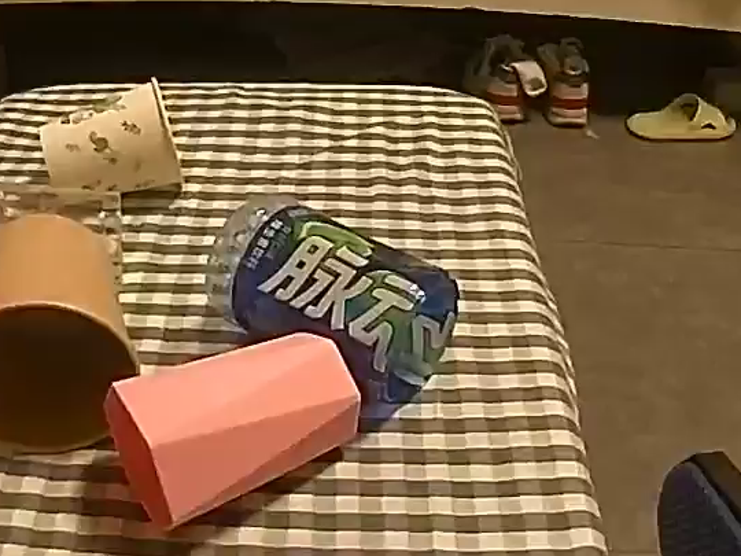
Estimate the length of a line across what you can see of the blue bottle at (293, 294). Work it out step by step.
Actual size ≈ 12.2 cm
Edges: (211, 253), (439, 367)
Size in the image = sqrt((439 - 211)^2 + (367 - 253)^2) = 255 px
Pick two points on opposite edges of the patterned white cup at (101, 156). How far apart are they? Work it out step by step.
Actual size ≈ 8.2 cm
Edges: (47, 175), (170, 134)
Size in the image = sqrt((170 - 47)^2 + (175 - 134)^2) = 130 px
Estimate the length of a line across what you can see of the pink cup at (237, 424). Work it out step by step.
Actual size ≈ 5.7 cm
Edges: (207, 359), (265, 483)
Size in the image = sqrt((265 - 207)^2 + (483 - 359)^2) = 137 px
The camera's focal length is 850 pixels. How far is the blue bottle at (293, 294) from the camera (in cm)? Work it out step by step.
Distance from the camera = focal length * actual size / size in the image = 850 * 12.2 / 255 = 40.7 cm
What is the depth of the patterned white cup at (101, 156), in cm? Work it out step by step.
Distance from the camera = focal length * actual size / size in the image = 850 * 8.2 / 130 = 53.6 cm
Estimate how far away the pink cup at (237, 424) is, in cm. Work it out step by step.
Distance from the camera = focal length * actual size / size in the image = 850 * 5.7 / 137 = 35.4 cm
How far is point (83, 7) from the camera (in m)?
1.905
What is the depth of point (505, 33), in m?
1.755
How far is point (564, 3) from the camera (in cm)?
150.7
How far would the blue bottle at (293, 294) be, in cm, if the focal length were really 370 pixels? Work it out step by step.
Distance from the camera = focal length * actual size / size in the image = 370 * 12.2 / 255 = 17.7 cm
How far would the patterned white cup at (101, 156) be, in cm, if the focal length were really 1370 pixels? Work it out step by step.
Distance from the camera = focal length * actual size / size in the image = 1370 * 8.2 / 130 = 86.4 cm
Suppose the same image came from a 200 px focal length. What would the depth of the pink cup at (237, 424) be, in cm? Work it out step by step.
Distance from the camera = focal length * actual size / size in the image = 200 * 5.7 / 137 = 8.3 cm
